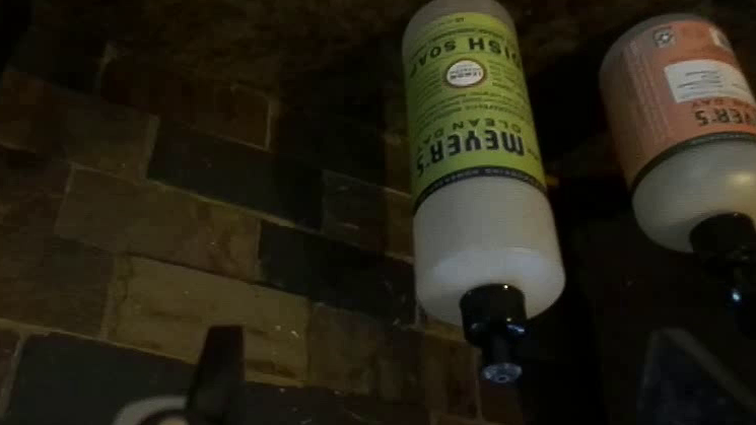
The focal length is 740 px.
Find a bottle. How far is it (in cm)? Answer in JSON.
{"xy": [486, 256], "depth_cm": 30.3}
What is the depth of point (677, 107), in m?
0.361
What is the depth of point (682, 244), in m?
0.364
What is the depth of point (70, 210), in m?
0.361
